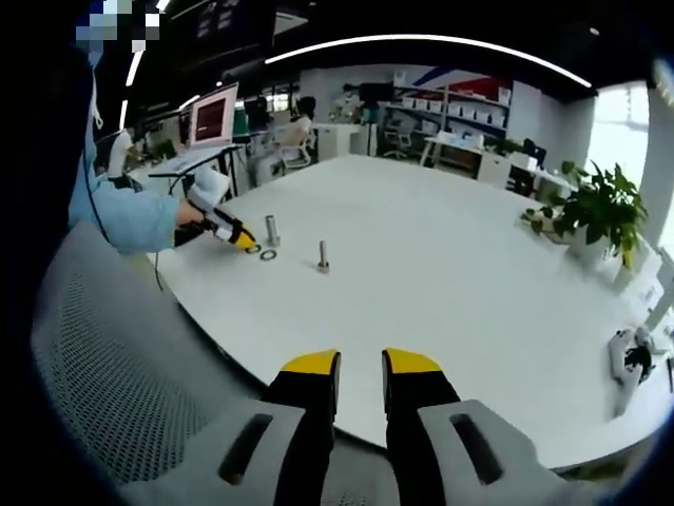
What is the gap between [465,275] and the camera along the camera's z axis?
1.266 ft

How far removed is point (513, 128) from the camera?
3.212 meters

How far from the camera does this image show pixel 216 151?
649mm

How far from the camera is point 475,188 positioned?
84.1 centimetres

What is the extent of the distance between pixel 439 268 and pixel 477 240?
0.612 ft

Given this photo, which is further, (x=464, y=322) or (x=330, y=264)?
(x=330, y=264)

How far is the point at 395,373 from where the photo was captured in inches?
3.27

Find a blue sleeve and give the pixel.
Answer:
[127,216]

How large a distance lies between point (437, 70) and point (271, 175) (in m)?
4.989

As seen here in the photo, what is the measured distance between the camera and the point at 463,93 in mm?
3564

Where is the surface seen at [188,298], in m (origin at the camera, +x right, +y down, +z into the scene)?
(-0.280, 0.085, 0.344)

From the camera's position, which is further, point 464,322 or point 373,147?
point 373,147

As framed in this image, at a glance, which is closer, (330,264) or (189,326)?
(189,326)

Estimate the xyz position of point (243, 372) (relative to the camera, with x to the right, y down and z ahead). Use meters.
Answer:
(-0.133, 0.165, 0.258)

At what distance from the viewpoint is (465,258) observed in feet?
1.411

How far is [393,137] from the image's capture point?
4.745 m

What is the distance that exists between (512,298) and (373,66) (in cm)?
639.0

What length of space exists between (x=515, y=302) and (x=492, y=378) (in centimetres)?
18.5
